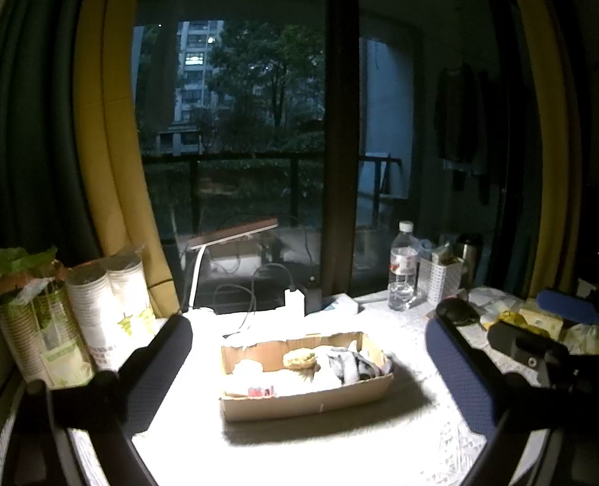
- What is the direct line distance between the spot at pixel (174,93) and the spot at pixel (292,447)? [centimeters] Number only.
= 73.5
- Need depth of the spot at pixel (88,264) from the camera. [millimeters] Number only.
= 350
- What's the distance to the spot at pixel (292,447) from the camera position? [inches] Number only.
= 12.7
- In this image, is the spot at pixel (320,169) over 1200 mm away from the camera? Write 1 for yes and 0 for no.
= 0
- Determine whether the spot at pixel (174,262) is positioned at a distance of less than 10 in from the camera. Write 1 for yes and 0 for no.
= 0
